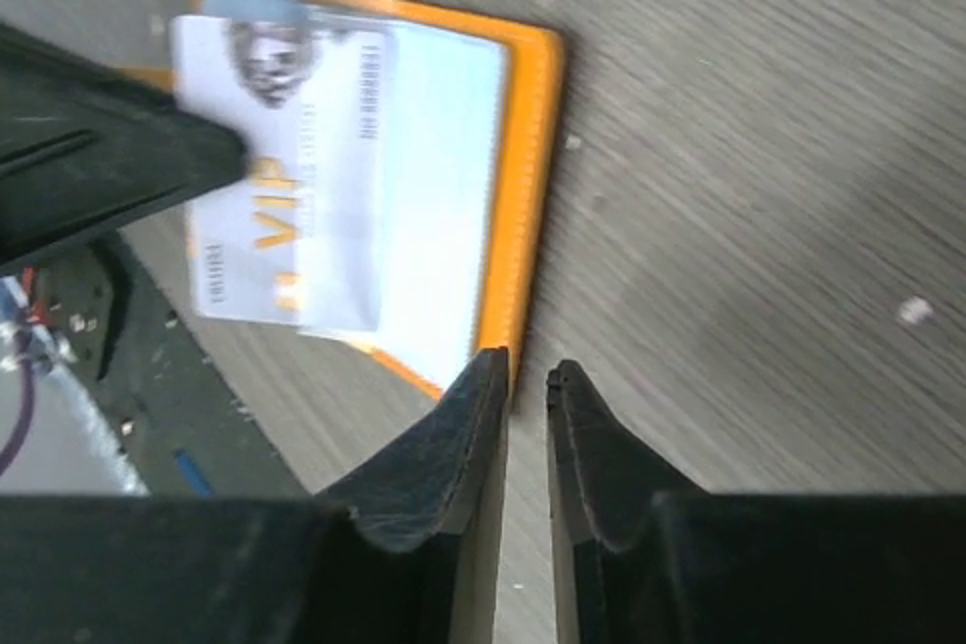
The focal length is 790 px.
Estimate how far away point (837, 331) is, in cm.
14.8
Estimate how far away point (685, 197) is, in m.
0.16
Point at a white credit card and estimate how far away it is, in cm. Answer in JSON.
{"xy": [281, 85], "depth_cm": 20.3}
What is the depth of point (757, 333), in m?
0.16
